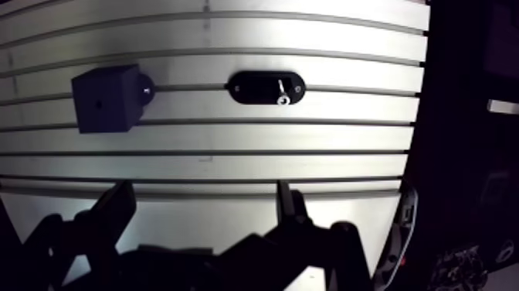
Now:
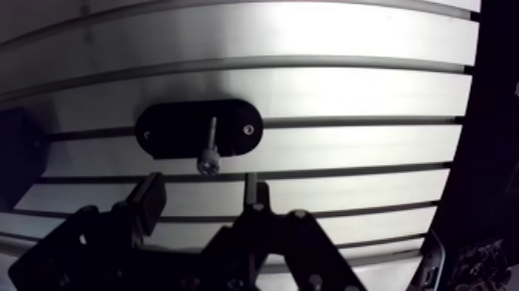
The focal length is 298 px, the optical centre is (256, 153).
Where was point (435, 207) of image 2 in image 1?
[406, 155]
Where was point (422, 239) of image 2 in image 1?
[400, 181]
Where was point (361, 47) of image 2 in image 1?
[359, 48]
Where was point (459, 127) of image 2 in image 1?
[418, 99]
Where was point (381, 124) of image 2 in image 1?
[370, 93]
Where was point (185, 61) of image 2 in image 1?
[265, 48]
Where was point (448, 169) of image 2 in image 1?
[412, 128]
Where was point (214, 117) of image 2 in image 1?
[279, 79]
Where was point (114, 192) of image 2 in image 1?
[202, 131]
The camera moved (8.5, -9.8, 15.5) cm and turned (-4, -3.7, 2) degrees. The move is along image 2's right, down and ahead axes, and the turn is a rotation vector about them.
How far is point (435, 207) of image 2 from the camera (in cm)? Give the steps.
In image 1: (406, 155)
Lens distortion: too large to triangulate
Depth by eye ≈ 28.6 cm
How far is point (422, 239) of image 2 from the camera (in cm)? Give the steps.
In image 1: (400, 181)
Lens distortion: too large to triangulate
Depth by eye ≈ 31.0 cm
